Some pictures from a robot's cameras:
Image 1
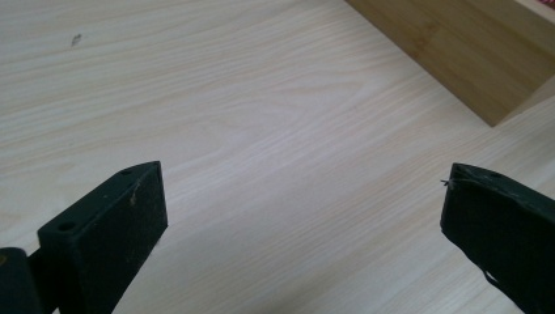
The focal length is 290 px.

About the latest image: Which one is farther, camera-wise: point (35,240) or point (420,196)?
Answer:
Point (420,196).
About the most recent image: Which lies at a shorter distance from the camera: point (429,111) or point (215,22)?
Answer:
Point (429,111).
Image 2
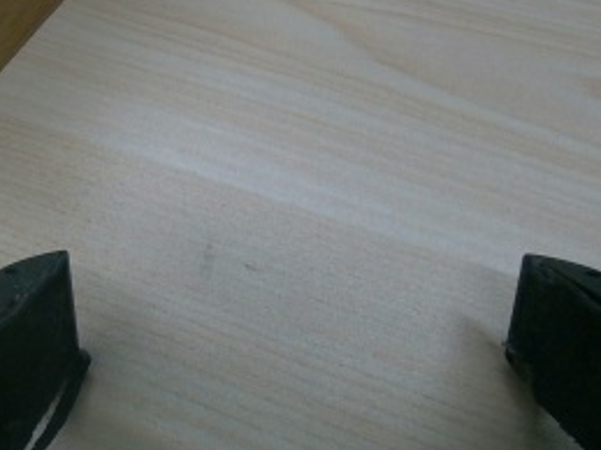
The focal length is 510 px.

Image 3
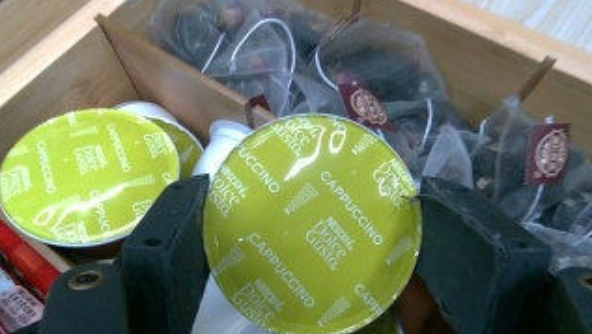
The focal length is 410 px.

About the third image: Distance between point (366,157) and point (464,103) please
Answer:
10 centimetres.
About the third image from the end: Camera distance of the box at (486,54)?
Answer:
20 centimetres.
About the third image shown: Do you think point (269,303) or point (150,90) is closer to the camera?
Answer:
Point (269,303).
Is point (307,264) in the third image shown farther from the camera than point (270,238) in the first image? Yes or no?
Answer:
No.
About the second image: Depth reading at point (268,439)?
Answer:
9 centimetres.
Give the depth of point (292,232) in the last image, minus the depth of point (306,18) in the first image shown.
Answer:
-19 centimetres.
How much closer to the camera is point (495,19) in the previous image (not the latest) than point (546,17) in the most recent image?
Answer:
9 centimetres.
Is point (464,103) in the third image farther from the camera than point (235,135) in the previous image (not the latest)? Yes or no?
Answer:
Yes.
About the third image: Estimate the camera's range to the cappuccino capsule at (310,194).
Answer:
8 centimetres.
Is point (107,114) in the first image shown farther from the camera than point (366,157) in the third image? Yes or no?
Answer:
Yes.
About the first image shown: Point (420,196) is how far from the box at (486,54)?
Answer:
12 centimetres.
